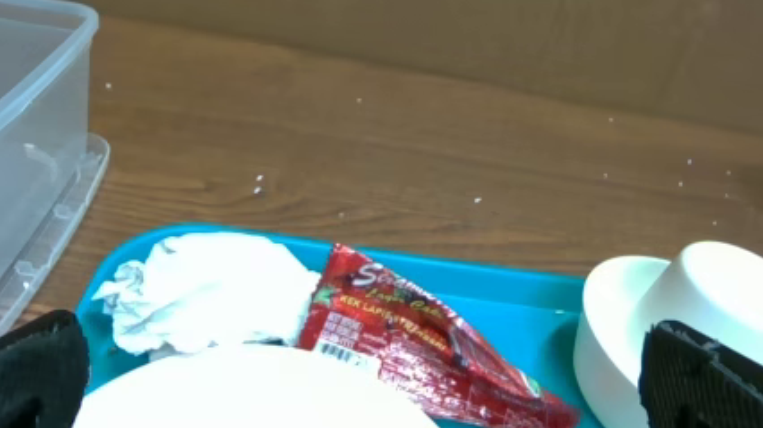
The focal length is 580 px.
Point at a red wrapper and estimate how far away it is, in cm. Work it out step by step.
Pixel: (384, 326)
Endpoints: (315, 292), (574, 427)
Apparent size = sqrt((574 - 315)^2 + (427 - 292)^2) = 292 px
Actual size: about 13.4 cm
Depth = focal length * actual size / apparent size = 580 * 13.4 / 292 = 26.6 cm
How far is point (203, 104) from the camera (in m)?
0.485
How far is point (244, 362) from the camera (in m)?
0.250
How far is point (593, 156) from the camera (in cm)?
53.3
